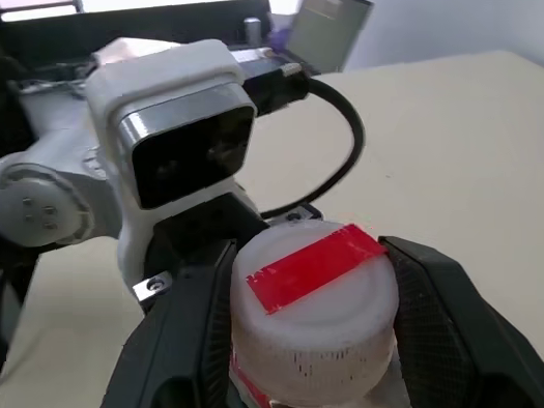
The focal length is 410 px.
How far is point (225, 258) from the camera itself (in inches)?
3.55

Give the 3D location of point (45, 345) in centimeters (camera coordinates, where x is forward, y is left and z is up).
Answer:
(32.2, 18.3, -11.4)

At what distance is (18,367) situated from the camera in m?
0.308

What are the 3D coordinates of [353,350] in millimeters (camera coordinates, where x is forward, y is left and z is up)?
(82, -17, -30)

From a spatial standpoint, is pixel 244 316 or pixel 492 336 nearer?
pixel 492 336

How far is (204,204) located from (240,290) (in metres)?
0.072

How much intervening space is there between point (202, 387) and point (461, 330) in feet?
0.135

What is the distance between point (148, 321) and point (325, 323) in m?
0.034

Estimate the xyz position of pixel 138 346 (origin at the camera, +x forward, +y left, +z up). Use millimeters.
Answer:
(65, 21, -23)

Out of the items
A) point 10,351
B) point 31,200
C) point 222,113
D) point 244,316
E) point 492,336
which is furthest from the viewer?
point 10,351

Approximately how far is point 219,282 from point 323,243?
0.027 metres

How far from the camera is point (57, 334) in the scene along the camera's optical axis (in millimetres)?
329

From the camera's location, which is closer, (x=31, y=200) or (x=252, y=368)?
(x=252, y=368)

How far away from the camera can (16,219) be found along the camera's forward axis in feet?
0.710

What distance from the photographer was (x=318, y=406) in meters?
0.088

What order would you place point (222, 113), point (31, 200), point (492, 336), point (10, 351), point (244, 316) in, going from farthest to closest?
point (10, 351)
point (31, 200)
point (222, 113)
point (244, 316)
point (492, 336)

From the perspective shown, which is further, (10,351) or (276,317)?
(10,351)

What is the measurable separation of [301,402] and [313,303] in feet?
0.074

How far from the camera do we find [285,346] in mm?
80

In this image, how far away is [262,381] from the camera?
0.290 feet

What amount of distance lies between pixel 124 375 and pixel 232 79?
0.299 ft

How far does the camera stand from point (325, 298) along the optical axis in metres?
0.085

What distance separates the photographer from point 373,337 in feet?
0.268
